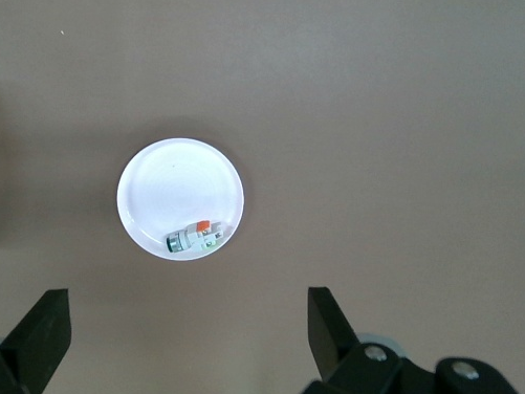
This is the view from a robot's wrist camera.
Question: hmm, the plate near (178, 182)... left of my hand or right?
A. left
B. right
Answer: A

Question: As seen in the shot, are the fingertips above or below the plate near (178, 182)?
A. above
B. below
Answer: B

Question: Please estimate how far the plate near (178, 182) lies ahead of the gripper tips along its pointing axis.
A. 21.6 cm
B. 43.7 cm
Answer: B

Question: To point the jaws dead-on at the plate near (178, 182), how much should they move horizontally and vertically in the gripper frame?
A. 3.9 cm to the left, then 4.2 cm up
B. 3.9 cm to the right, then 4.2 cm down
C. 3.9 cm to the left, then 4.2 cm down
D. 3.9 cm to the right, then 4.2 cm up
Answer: C

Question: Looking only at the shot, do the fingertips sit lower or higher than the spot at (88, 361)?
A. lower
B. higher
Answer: B

